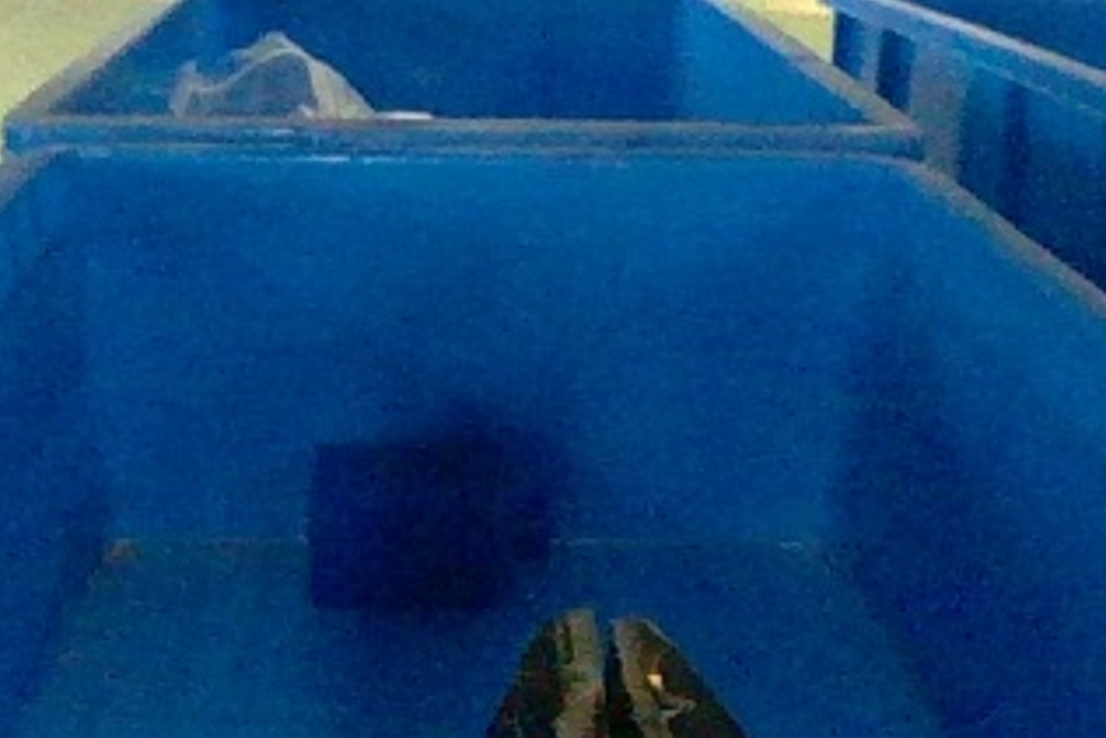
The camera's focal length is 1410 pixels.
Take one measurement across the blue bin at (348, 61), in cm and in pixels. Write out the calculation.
Actual span ≈ 34.6 cm
Endpoints: (82, 60), (827, 63)
Span in the image = √((827 − 82)² + (63 − 60)²) = 745 px
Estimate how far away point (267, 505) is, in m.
0.546
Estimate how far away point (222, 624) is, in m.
0.501
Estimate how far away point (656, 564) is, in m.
0.540
